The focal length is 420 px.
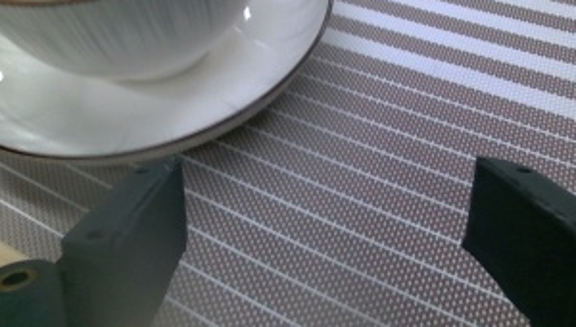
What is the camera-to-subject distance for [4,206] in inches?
6.84

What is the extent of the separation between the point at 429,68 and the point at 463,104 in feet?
0.084

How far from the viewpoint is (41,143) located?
0.166 metres

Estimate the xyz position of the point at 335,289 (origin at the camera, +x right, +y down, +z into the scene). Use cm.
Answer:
(1.7, 4.4, 14.6)

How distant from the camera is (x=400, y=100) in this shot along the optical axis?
0.188m

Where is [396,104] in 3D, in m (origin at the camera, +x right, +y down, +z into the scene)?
(0.049, -0.026, 0.187)

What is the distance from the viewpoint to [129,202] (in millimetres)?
68

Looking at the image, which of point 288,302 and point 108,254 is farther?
point 288,302

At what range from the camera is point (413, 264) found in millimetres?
149

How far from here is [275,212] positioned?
0.537 feet

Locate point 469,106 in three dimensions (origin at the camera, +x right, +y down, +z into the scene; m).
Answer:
(0.081, -0.025, 0.184)

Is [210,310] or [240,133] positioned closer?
[210,310]

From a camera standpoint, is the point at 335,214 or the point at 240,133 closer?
the point at 335,214

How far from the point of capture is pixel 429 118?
182 millimetres

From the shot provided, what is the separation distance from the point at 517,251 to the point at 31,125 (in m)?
0.186

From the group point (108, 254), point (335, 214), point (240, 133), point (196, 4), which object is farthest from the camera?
point (240, 133)

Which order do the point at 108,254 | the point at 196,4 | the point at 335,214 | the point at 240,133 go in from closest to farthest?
the point at 108,254, the point at 196,4, the point at 335,214, the point at 240,133

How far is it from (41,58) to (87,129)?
3.6 centimetres

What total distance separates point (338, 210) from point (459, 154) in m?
0.056

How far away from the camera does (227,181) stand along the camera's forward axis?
0.173m

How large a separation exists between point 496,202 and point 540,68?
0.480 ft

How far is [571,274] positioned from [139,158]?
0.126m

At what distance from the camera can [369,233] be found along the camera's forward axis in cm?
15.6
